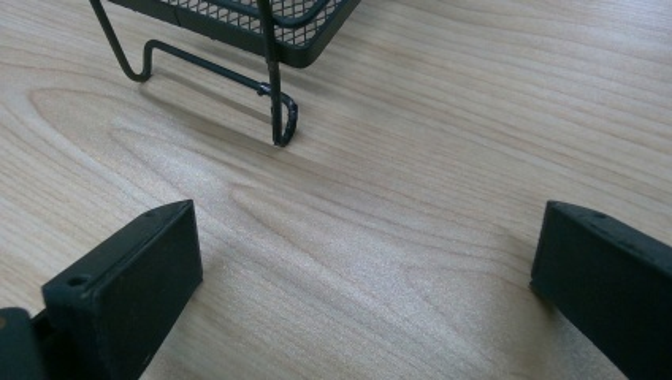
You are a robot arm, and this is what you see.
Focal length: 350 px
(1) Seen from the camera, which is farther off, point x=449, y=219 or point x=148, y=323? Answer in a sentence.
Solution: Point x=449, y=219 is further.
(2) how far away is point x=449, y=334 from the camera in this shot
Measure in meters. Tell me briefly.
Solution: Looks like 0.089 metres.
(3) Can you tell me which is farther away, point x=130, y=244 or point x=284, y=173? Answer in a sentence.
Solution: My answer is point x=284, y=173.
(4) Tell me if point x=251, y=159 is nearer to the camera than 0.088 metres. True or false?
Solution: false
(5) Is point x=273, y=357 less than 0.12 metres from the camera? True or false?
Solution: true
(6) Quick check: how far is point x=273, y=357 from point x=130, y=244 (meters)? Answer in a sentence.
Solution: I'd say 0.046 metres.
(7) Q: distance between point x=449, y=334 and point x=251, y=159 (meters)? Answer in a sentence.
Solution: It comes to 0.079 metres.
